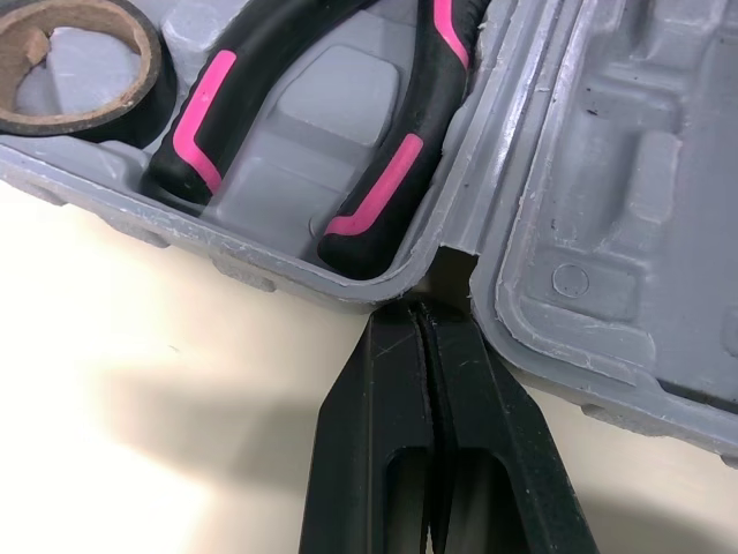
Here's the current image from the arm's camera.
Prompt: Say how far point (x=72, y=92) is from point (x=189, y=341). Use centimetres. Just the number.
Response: 6.2

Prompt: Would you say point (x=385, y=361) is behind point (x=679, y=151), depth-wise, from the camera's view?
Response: no

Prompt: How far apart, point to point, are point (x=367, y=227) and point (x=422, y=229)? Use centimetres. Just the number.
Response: 1.1

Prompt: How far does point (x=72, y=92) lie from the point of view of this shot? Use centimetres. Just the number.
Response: 10.1

